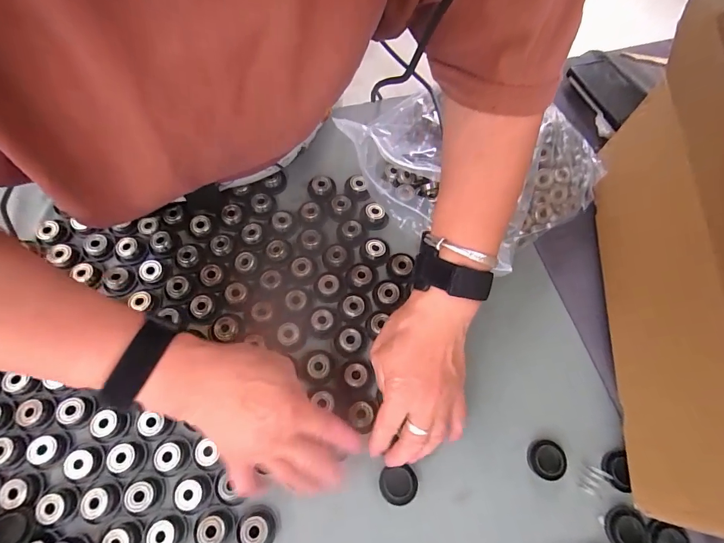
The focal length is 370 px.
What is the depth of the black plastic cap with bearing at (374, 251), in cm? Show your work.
Edge pixels: (359, 251), (389, 251)
Actual size ≈ 3.2 cm
Size in the image = 389 − 359 = 30 px
Distance = focal length × actual size ÷ size in the image = 370 × 3.2 ÷ 30 = 39.5 cm
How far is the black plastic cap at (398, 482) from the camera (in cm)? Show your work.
Edge pixels: (398, 466), (398, 506)
Actual size ≈ 3.4 cm
Size in the image = 506 − 466 = 40 px
Distance = focal length × actual size ÷ size in the image = 370 × 3.4 ÷ 40 = 31.4 cm
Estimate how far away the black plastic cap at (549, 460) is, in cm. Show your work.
Edge pixels: (547, 439), (547, 480)
Actual size ≈ 3.6 cm
Size in the image = 480 − 439 = 41 px
Distance = focal length × actual size ÷ size in the image = 370 × 3.6 ÷ 41 = 32.5 cm
